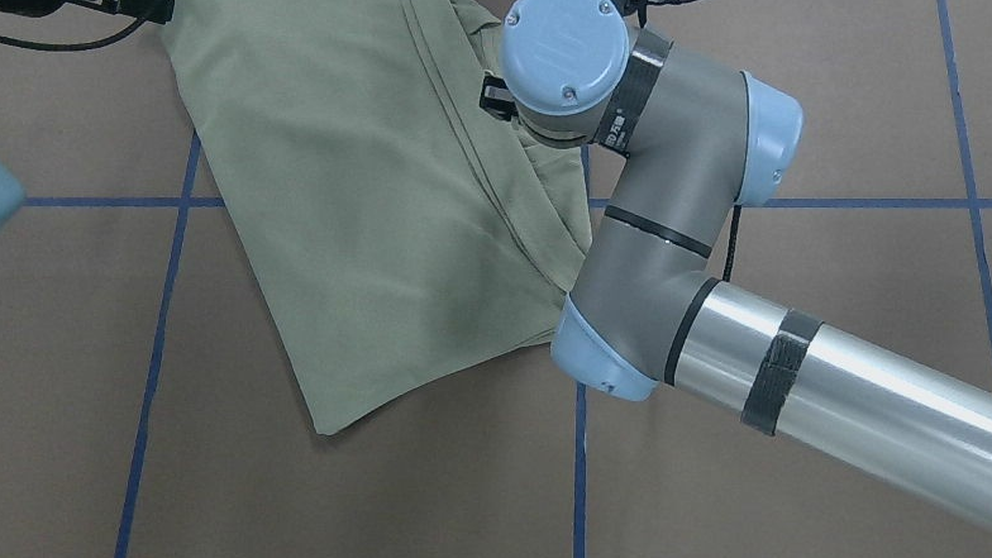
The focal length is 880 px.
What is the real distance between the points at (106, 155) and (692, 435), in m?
0.663
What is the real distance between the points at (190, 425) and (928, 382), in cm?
65.0
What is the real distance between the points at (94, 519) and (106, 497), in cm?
2.1
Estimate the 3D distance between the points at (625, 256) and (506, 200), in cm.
36.3
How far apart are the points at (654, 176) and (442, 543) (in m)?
0.409
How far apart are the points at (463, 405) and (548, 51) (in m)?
0.404
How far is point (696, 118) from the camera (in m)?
0.542
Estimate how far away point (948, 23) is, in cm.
98.2
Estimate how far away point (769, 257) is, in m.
0.884
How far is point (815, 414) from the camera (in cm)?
51.6
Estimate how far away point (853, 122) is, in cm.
93.5
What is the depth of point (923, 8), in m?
0.987
